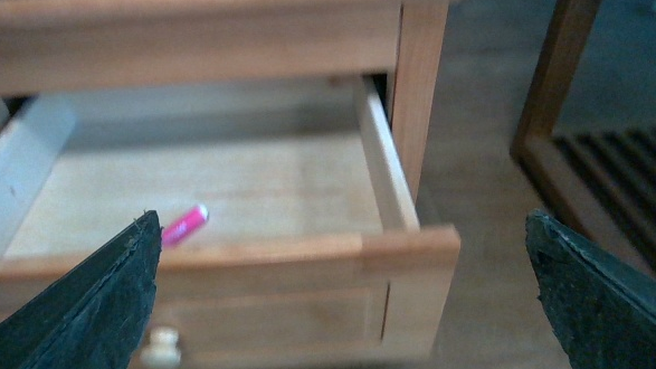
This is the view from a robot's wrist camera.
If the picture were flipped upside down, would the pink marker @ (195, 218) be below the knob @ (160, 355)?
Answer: yes
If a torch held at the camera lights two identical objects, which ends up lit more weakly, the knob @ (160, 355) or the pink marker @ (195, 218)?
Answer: the pink marker
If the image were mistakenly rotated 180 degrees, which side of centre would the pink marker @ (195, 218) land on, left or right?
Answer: right
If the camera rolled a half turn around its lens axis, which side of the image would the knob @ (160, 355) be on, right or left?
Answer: right
